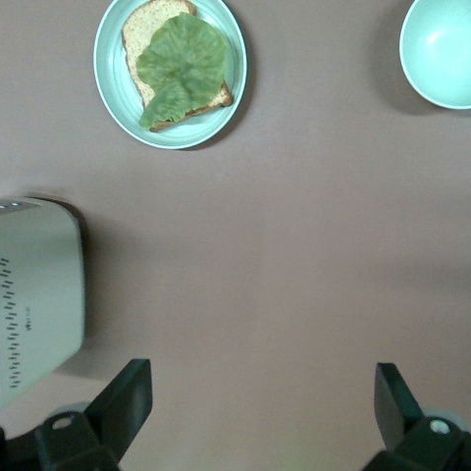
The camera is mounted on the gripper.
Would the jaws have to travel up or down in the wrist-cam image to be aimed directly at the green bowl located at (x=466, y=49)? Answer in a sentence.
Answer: To be aimed dead at the green bowl located at (x=466, y=49), I should move in my camera view up.
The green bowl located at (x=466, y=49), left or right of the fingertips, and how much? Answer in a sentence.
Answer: For the fingers to line up with the green bowl located at (x=466, y=49), the hand should shift 0.210 m to the right.
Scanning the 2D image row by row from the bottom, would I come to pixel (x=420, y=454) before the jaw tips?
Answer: Yes.
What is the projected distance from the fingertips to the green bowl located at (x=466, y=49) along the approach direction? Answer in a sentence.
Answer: To be level with the green bowl located at (x=466, y=49), the gripper must still advance 0.281 m.
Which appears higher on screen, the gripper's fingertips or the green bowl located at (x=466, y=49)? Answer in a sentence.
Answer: The green bowl located at (x=466, y=49) is higher in the photo.
